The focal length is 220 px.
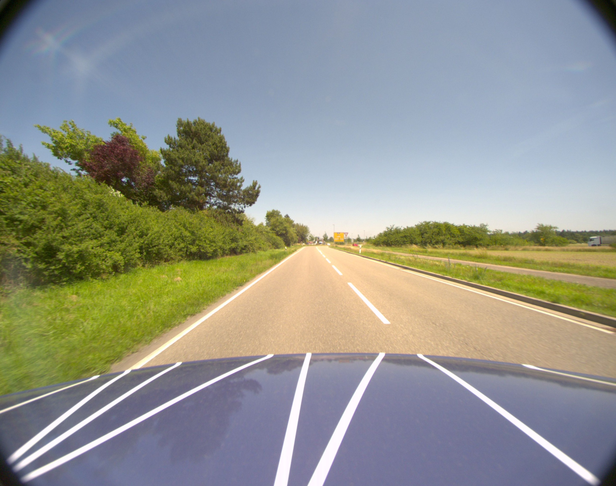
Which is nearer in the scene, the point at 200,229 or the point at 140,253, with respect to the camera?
the point at 140,253

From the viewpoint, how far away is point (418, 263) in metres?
14.8

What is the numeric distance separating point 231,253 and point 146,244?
1092 cm

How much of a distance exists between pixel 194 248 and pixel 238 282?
726 cm

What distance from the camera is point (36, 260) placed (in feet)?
20.1

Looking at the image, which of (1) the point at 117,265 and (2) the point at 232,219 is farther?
(2) the point at 232,219

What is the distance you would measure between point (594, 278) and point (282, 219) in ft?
193

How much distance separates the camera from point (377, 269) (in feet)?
41.9

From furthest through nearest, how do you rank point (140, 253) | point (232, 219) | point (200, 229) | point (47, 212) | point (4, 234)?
point (232, 219), point (200, 229), point (140, 253), point (47, 212), point (4, 234)

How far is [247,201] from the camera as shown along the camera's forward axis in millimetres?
21320

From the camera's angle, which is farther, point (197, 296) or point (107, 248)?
point (107, 248)

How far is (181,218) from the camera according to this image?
13.8 metres

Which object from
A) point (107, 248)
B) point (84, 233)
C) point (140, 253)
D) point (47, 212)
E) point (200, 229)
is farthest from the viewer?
point (200, 229)

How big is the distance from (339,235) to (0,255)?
6650 centimetres

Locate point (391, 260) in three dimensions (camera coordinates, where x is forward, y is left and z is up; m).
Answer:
(17.85, -6.77, -1.21)

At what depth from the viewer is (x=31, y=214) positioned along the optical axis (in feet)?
19.9

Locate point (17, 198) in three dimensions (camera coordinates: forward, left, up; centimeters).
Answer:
(596, 804, 130)

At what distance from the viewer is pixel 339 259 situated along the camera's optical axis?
19.3 metres

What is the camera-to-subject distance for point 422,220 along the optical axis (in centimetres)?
6916

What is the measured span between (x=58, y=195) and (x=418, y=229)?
73.0 metres

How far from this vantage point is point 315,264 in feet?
51.6

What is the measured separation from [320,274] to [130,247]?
8.38 meters

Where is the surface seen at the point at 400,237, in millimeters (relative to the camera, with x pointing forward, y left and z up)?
(67534, -28369, 2572)
